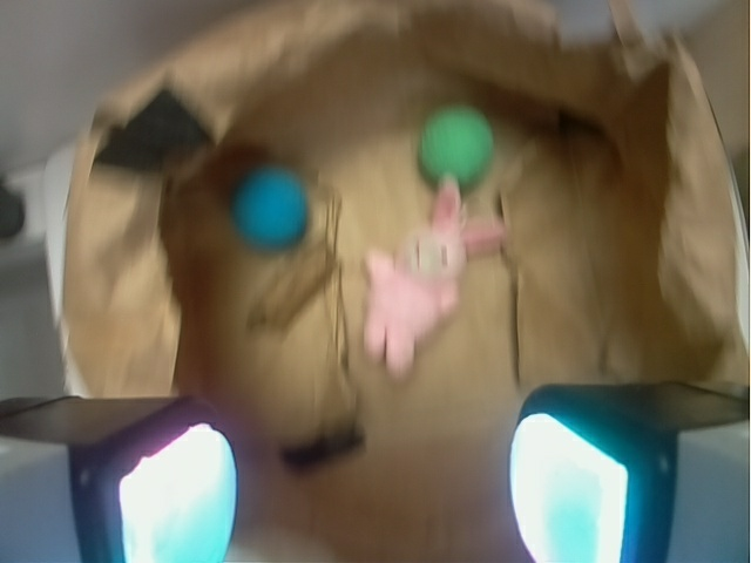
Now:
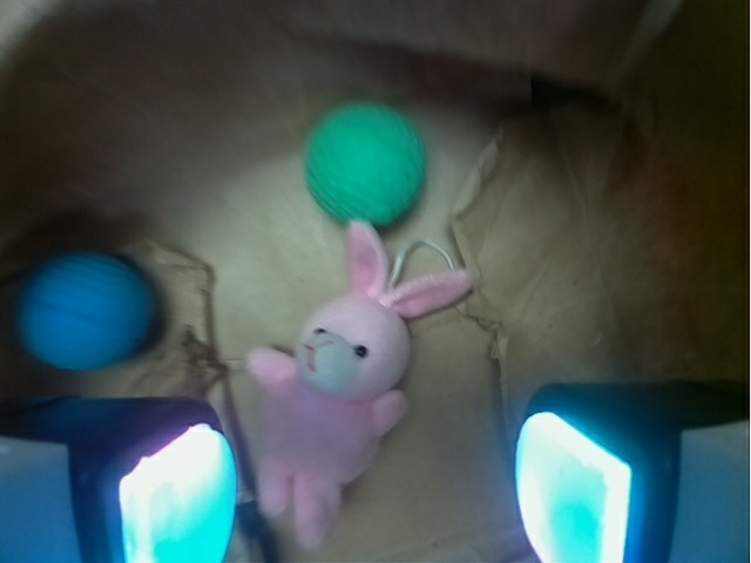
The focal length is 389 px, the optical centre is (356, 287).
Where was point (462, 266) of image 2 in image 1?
[501, 223]
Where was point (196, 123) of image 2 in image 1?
[354, 102]
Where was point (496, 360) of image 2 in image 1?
[513, 287]
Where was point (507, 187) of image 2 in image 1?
[536, 178]
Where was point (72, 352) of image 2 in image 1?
[268, 224]
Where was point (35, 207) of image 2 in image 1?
[236, 133]
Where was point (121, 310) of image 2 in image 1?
[299, 206]
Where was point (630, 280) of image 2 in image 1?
[604, 250]
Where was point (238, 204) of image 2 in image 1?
[365, 159]
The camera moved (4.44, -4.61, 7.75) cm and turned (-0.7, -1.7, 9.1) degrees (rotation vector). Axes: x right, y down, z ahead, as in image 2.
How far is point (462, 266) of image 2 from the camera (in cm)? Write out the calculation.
Match in image 1: (501, 223)
Lens distortion: small
Without the rotation = (501, 223) rotated by (0.7, 1.7, -9.1) degrees = (502, 194)
Parallax in y = 194 − 266 = -72 px
Pixels from centre = 194 − 287 = -93 px
Depth = (focal length × move down − pixels from centre × move ahead) ÷ parallax = (389 × (-4.61) − (-93) × 7.75) ÷ (-72) = (-1793.29 − (-720.75)) ÷ (-72) = -1072.54 ÷ (-72) = 14.9 cm
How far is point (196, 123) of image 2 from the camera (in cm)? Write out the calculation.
Match in image 1: (354, 102)
Lens distortion: small
Without the rotation = (354, 102) rotated by (0.7, 1.7, -9.1) degrees = (336, 98)
Parallax in x = 336 − 196 = 140 px
Pixels from centre = 336 − 356 = -20 px
Depth = (focal length × move right − pixels from centre × move ahead) ÷ parallax = (389 × 4.44 − (-20) × 7.75) ÷ 140 = (1727.16 − (-155)) ÷ 140 = 1882.16 ÷ 140 = 13.4 cm
